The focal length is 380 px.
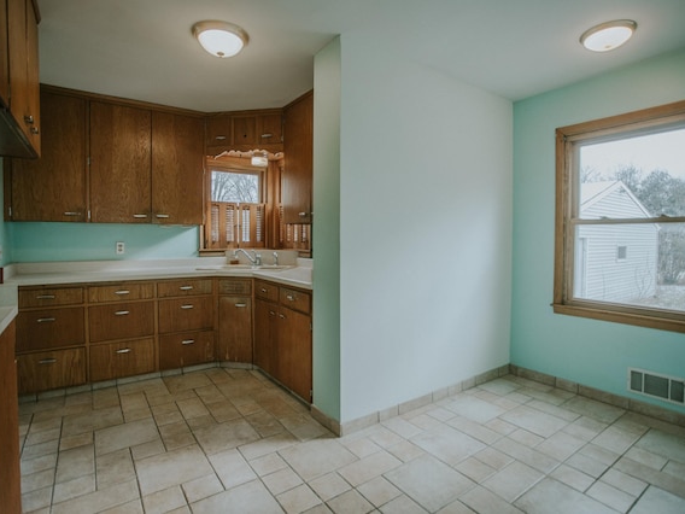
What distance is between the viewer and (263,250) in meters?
4.54

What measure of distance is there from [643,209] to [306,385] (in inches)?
113

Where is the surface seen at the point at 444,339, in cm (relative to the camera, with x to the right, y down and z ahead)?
(84, 68, 312)

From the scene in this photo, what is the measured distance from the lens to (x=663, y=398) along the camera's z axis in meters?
2.69

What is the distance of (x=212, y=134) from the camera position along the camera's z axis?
13.1 ft

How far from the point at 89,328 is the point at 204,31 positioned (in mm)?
2516

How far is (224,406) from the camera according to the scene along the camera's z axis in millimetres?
2951

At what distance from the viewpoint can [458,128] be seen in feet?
10.4

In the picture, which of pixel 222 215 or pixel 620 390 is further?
pixel 222 215

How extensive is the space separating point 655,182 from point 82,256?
497 cm

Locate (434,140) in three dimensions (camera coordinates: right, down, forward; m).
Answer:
(0.73, -0.92, 2.99)

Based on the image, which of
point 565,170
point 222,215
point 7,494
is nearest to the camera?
point 7,494

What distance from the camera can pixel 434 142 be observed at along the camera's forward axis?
118 inches

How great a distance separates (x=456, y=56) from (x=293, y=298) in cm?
216

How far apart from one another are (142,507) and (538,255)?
3408 mm

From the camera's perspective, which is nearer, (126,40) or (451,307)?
(126,40)

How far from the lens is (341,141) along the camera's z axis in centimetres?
247

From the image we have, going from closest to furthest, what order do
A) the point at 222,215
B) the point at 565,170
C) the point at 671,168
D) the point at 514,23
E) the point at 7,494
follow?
the point at 7,494, the point at 514,23, the point at 671,168, the point at 565,170, the point at 222,215

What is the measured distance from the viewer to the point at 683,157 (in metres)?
2.65

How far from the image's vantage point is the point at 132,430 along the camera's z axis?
2.59 metres

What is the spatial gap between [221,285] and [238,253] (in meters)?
0.77

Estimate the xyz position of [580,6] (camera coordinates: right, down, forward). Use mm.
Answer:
(1334, -1401, 2105)
